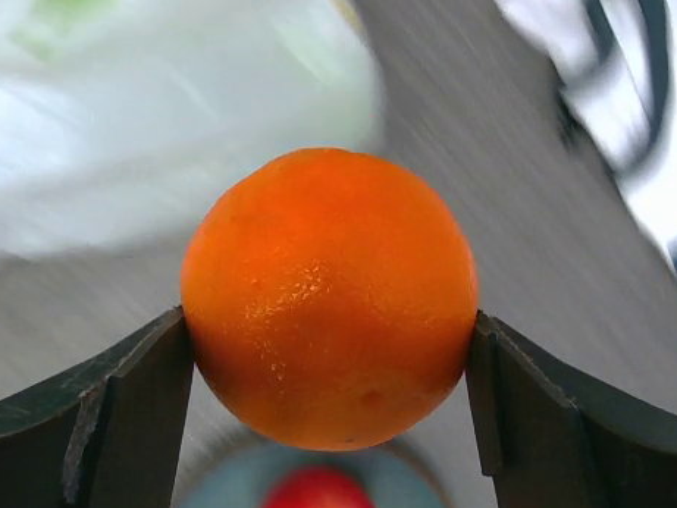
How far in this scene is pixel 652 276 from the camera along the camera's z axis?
39.9 cm

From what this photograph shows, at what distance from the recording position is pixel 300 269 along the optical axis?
0.387ft

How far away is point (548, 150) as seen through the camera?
15.18 inches

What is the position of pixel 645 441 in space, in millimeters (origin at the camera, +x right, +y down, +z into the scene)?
(37, 23, 68)

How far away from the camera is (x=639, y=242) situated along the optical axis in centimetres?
39.7

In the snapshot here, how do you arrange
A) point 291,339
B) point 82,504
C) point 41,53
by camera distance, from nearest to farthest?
point 82,504
point 291,339
point 41,53

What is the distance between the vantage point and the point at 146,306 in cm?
36.6

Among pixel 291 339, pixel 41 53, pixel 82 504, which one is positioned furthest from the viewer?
pixel 41 53

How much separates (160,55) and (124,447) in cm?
31.0

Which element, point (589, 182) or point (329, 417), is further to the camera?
point (589, 182)

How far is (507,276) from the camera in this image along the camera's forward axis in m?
0.388

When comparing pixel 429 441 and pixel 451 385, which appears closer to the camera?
pixel 451 385

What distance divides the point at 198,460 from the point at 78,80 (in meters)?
0.251

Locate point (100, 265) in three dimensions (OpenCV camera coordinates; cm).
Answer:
(-14.9, 0.7, 36.1)

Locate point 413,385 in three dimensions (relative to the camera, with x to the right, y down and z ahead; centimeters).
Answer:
(1.6, 2.9, 12.5)

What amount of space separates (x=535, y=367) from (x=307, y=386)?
0.150 ft

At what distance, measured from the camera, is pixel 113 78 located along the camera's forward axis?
0.354 m

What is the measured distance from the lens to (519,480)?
0.367 ft

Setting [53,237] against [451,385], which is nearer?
[451,385]

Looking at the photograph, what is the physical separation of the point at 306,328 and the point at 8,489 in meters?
0.062

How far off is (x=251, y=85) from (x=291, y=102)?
26 mm

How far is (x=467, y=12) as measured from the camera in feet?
1.228

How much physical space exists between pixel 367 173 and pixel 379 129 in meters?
0.251
